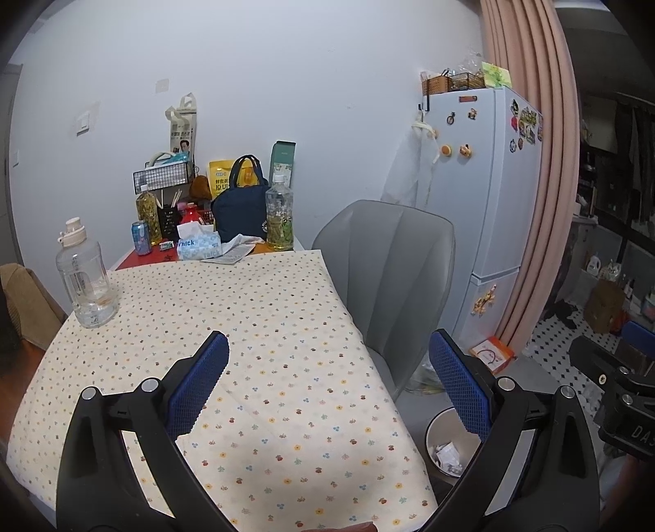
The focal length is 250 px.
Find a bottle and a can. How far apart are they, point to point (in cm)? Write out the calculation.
Bottle: at (278, 196), depth: about 72.7 cm
Can: at (139, 229), depth: about 67.4 cm
Offset in the image plane: about 49.5 cm
Depth offset = 72.7 - 67.4 = 5.3 cm
Total distance = sqrt(offset in the image plane^2 + depth offset^2) = sqrt(49.5^2 + 5.3^2) = 49.8 cm
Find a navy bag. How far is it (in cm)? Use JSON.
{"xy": [240, 207], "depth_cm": 78.2}
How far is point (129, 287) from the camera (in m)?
0.516
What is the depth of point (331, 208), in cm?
125.7
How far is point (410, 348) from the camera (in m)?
0.638
